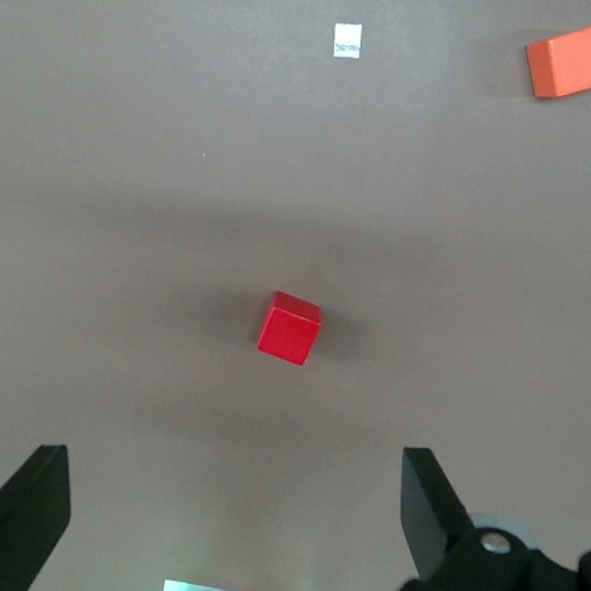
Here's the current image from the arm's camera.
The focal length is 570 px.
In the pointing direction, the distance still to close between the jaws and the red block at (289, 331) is 36 centimeters.
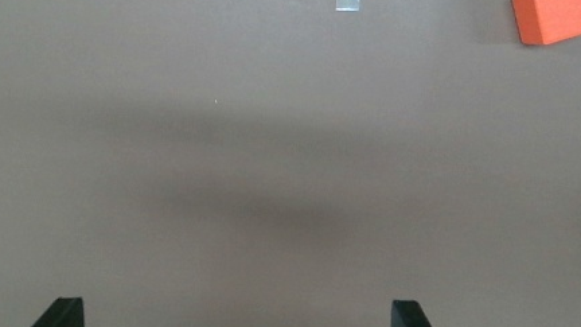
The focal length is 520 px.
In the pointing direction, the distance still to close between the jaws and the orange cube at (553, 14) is 33 centimeters.
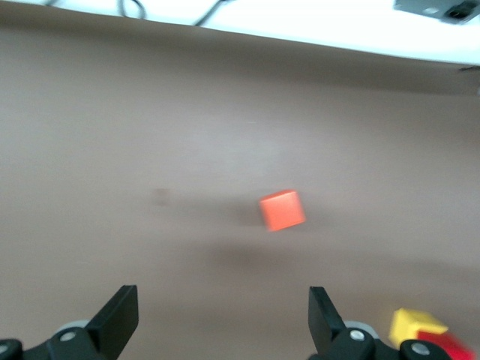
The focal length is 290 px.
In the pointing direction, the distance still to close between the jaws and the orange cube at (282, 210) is 27 centimeters.
